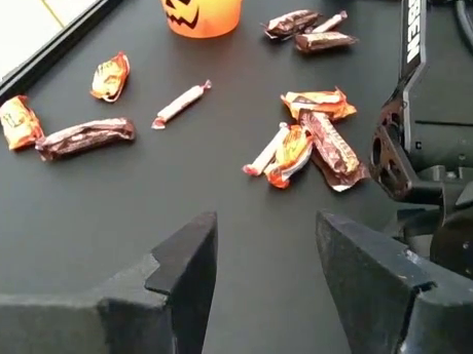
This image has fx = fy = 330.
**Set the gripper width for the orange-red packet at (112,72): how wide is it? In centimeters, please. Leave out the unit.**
4

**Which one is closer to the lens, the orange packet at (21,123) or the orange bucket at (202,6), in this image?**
orange packet

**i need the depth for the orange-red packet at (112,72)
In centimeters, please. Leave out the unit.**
41

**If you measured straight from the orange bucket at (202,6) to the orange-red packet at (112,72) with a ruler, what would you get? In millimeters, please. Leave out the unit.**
153

